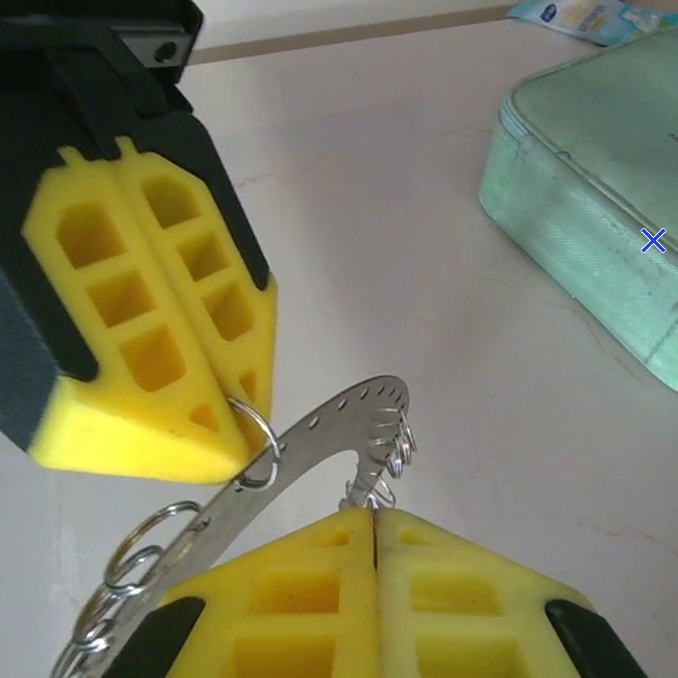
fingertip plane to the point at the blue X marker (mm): 251
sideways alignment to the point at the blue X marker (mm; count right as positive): +165
